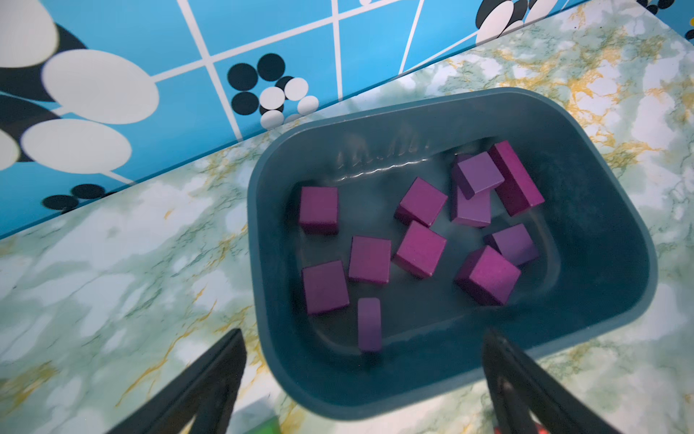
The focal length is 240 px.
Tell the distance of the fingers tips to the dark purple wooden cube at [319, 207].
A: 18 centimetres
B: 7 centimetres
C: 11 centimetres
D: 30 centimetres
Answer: C
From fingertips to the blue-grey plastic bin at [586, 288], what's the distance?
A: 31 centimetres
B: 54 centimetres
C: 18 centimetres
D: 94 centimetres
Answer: C
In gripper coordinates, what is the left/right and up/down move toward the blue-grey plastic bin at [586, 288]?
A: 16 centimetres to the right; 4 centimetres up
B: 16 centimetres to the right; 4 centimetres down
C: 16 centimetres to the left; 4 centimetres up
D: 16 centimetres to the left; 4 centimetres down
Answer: B
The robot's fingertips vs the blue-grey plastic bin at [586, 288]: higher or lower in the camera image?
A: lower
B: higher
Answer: A
